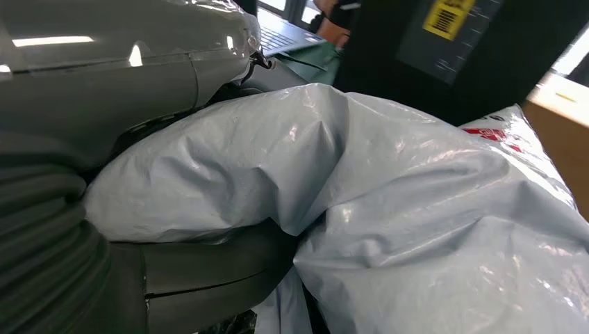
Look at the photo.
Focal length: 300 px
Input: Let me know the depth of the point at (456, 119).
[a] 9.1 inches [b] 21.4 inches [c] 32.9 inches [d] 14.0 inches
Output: [a] 9.1 inches
